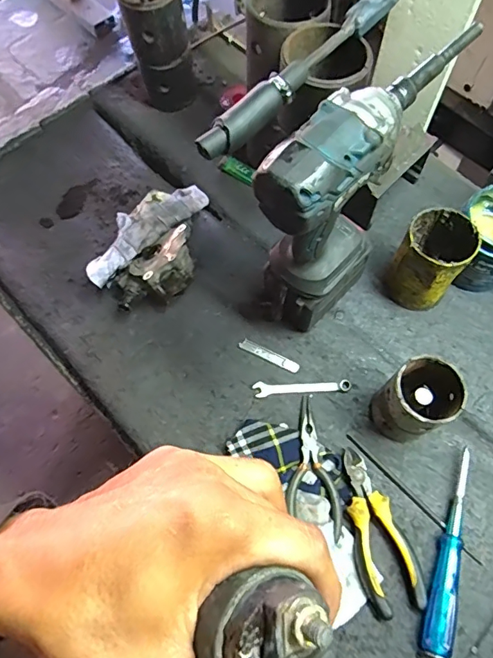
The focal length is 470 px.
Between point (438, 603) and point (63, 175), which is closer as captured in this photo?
point (438, 603)

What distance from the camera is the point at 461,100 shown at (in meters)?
1.042

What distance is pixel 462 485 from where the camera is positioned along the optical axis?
499 millimetres

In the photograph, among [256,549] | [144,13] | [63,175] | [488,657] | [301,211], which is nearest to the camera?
[256,549]

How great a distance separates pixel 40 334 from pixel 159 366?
0.167 meters

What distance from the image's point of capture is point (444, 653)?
0.432m

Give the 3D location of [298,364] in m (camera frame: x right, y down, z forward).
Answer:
(0.063, 0.042, 0.572)

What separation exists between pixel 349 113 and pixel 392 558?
422 mm

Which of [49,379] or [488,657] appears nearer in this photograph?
[488,657]

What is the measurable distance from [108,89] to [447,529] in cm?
76.0

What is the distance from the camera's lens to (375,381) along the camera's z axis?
0.561 meters

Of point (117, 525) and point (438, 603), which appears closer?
point (117, 525)

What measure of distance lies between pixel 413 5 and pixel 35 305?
69.0 cm

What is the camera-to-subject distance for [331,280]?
484 mm

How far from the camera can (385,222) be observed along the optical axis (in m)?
0.647

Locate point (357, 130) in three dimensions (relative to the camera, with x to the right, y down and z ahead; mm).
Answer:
(78, -140, 328)

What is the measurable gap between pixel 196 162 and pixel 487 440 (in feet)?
1.729

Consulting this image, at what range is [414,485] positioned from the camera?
51.4cm

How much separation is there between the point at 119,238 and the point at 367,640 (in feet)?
1.649

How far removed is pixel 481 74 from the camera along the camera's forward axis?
98.5cm

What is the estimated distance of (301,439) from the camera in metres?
0.533

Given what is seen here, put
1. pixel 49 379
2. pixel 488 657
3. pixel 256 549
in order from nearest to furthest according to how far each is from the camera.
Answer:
pixel 256 549
pixel 488 657
pixel 49 379

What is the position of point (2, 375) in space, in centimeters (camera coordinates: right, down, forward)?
(-73.5, 14.0, 146.0)
